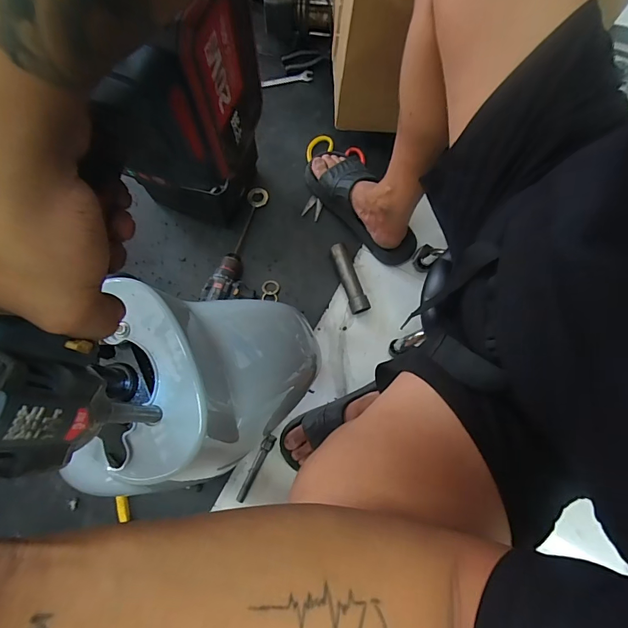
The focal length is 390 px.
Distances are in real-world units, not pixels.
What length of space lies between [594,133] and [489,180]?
109mm

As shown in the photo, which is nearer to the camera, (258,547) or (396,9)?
(258,547)

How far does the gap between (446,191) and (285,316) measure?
0.30 meters

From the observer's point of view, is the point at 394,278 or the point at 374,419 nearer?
the point at 374,419

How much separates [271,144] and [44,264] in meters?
0.86

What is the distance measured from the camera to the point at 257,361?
53.2cm

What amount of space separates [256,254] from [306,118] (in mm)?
365

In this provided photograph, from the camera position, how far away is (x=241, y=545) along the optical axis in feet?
0.58

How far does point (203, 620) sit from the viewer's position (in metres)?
0.15

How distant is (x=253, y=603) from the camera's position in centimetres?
16.2

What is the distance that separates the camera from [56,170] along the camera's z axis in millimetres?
121

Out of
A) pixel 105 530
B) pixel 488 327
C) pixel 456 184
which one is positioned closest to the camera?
pixel 105 530

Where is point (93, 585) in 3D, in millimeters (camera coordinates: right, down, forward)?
(-80, 98, 141)

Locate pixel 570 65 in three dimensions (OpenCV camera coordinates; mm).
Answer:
(275, -267, 417)

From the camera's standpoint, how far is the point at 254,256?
0.85m

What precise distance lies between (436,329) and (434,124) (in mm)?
317

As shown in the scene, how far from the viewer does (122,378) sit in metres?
0.39

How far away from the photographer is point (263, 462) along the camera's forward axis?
0.74 m

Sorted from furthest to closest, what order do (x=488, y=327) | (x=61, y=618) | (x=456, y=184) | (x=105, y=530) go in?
(x=456, y=184)
(x=488, y=327)
(x=105, y=530)
(x=61, y=618)

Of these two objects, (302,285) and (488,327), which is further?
(302,285)

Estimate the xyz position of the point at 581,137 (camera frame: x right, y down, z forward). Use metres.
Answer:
(0.290, -0.191, 0.422)

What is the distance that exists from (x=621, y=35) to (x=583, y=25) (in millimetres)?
715

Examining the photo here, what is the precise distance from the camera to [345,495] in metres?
0.30
